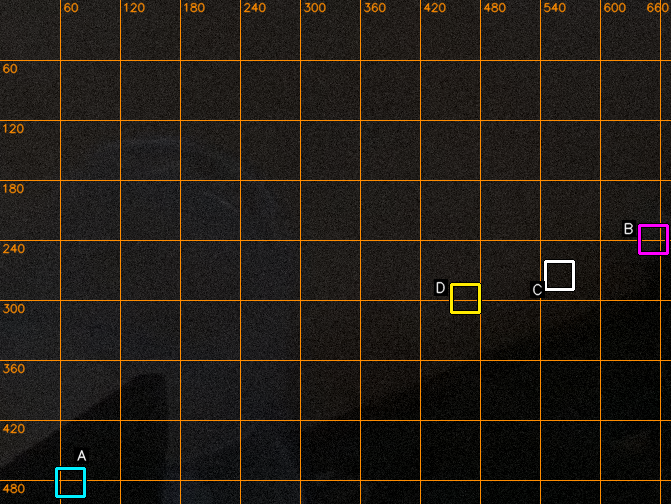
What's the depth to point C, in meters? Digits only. 0.189
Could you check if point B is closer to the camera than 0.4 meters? yes
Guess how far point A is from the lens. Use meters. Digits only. 0.061
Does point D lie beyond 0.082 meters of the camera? yes
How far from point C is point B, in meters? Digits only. 0.024
